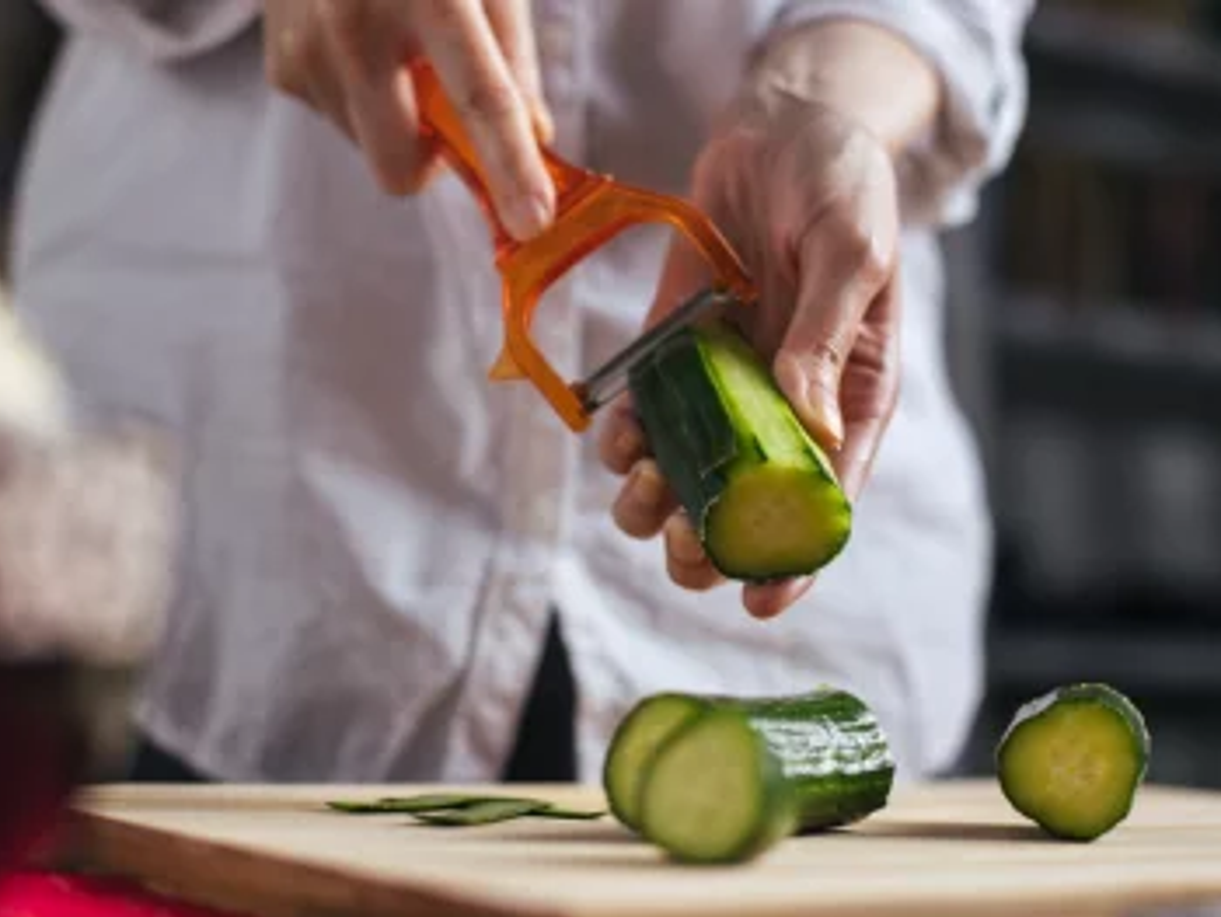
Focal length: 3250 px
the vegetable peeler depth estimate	91 cm
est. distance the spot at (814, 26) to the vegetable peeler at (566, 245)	16 cm
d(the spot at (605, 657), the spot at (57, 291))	24 cm
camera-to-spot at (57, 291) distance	112 cm
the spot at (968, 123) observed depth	107 cm
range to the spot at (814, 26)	103 cm
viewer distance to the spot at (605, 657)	104 cm
